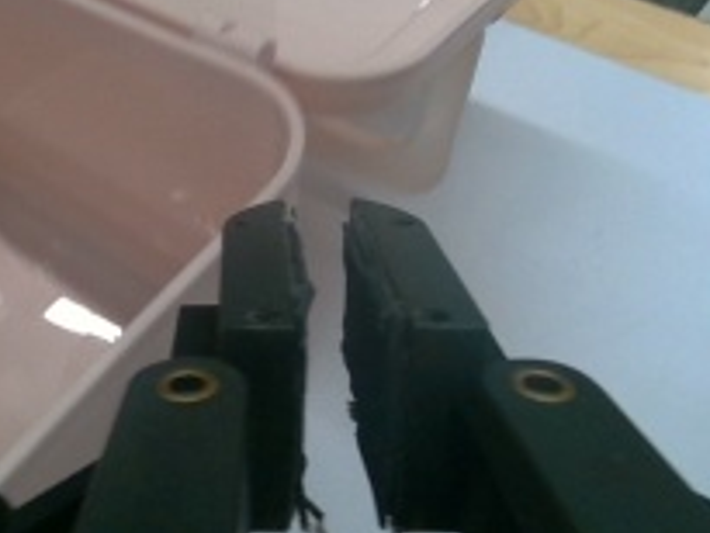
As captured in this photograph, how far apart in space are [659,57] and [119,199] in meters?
0.286

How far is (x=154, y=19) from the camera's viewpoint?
7.36 inches

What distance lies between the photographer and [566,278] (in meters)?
0.292

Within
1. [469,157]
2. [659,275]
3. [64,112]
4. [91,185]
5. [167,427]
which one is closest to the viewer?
[167,427]

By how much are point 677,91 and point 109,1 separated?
26.2cm

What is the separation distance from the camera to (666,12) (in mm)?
419

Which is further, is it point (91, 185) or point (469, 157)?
point (469, 157)

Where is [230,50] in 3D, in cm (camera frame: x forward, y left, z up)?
(17.2, 3.0, 5.1)

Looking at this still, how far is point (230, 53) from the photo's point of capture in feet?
0.567

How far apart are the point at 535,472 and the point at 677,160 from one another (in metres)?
0.296

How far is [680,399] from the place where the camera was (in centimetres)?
26.6

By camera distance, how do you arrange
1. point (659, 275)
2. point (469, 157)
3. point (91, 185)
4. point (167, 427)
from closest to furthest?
1. point (167, 427)
2. point (91, 185)
3. point (659, 275)
4. point (469, 157)

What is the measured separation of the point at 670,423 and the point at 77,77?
21.8 cm

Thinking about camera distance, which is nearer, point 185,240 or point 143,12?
point 143,12

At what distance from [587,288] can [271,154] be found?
0.510 feet

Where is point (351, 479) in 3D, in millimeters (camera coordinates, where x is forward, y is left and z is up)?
(245, 2, -67)

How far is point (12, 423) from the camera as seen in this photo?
249 mm

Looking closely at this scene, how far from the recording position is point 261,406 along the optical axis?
0.080m

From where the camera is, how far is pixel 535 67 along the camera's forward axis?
36.2cm

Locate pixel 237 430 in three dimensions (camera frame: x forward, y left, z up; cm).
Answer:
(6.5, 1.0, -1.4)

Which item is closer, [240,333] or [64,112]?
[240,333]

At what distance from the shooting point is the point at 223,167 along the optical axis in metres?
0.204
